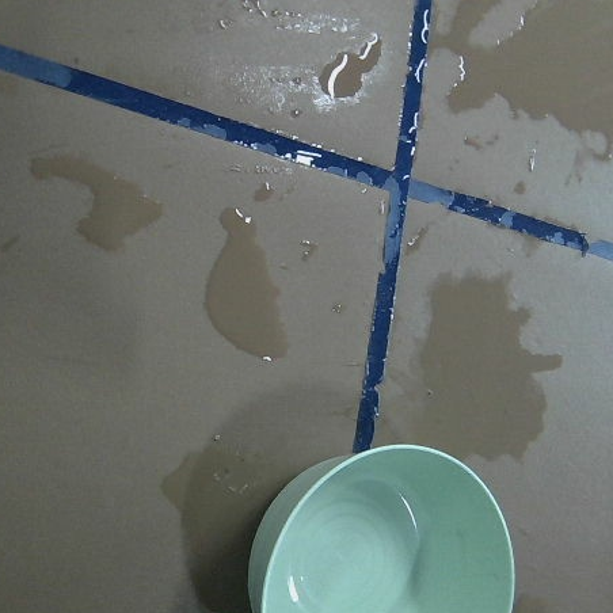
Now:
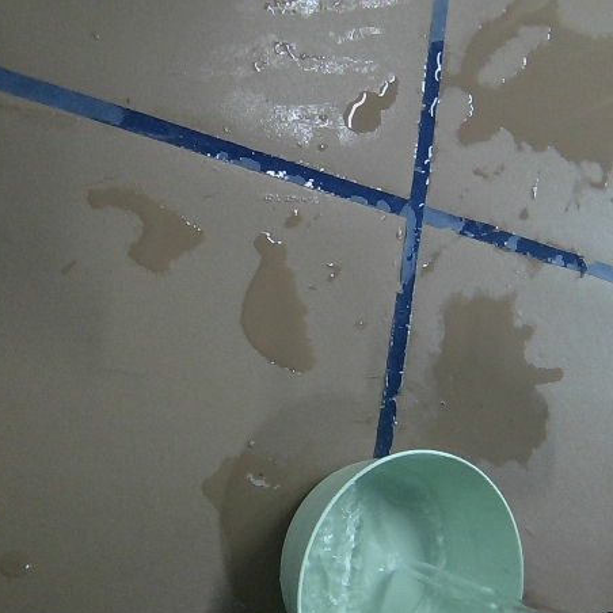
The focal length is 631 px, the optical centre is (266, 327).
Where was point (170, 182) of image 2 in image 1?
[124, 151]
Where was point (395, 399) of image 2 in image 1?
[377, 389]
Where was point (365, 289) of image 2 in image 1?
[344, 269]
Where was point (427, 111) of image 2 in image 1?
[413, 75]
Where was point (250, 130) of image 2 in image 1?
[214, 94]
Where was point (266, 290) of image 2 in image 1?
[233, 270]
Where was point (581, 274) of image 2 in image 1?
[582, 253]
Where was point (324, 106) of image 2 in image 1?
[298, 68]
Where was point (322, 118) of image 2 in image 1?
[296, 81]
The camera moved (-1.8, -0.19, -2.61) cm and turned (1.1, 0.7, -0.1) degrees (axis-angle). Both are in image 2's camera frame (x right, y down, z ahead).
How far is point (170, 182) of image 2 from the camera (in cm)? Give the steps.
In image 1: (124, 151)
Lens distortion: small
With the camera's turn undone = (124, 151) rotated by (-1.1, -0.7, 0.1) degrees = (117, 163)
Shift in x = 117 - 170 = -53 px
Pixels from centre = 117 - 266 = -149 px
Depth = (focal length * move right - pixels from centre * move ahead) / shift = (631 * (-1.8) - (-149) * (-2.61)) / (-53) = (-1135.8 - 388.89) / (-53) = -1524.69 / (-53) = 28.8 cm
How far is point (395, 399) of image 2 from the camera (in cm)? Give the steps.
In image 1: (377, 389)
Lens distortion: small
With the camera's turn undone = (377, 389) rotated by (-1.1, -0.7, 0.1) degrees = (369, 401)
Shift in x = 369 - 395 = -26 px
Pixels from centre = 369 - 266 = 103 px
Depth = (focal length * move right - pixels from centre * move ahead) / shift = (631 * (-1.8) - 103 * (-2.61)) / (-26) = (-1135.8 - (-268.83)) / (-26) = -866.97 / (-26) = 33.3 cm
